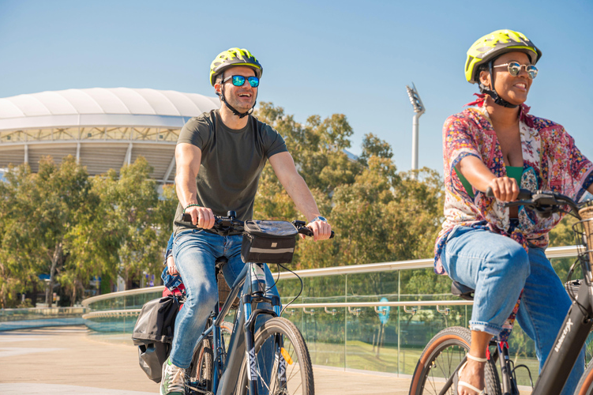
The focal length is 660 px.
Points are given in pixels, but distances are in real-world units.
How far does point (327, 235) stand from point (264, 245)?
1.15ft

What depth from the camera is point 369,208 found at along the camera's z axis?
26196 mm

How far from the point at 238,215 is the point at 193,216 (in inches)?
31.5

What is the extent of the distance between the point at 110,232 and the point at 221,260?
34.5 m

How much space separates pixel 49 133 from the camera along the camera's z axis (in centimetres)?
6493

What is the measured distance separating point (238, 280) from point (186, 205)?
0.48 m

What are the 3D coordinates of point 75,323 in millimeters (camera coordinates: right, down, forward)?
(-11218, 6390, 33467)

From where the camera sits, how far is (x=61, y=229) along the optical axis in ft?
117

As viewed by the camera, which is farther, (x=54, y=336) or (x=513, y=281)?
(x=54, y=336)

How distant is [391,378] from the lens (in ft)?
24.4

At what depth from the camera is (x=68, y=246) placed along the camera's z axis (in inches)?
1429

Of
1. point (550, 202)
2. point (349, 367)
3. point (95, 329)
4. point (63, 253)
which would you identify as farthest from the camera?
point (63, 253)

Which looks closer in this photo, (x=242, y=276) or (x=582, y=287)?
(x=582, y=287)

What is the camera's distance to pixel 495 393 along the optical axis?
93.2 inches

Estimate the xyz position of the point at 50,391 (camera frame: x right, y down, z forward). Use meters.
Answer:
(-2.29, 1.80, 6.13)

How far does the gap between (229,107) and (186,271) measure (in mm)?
959

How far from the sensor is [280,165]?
3.93 m

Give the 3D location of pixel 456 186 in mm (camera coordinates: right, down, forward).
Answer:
(627, -42, 2600)

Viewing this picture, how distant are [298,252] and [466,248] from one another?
76.2ft

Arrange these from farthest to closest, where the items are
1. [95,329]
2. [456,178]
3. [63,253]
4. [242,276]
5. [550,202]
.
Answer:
[63,253] → [95,329] → [242,276] → [456,178] → [550,202]

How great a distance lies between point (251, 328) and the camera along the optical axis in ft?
10.3

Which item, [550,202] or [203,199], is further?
[203,199]

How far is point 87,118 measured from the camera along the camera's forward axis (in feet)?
211
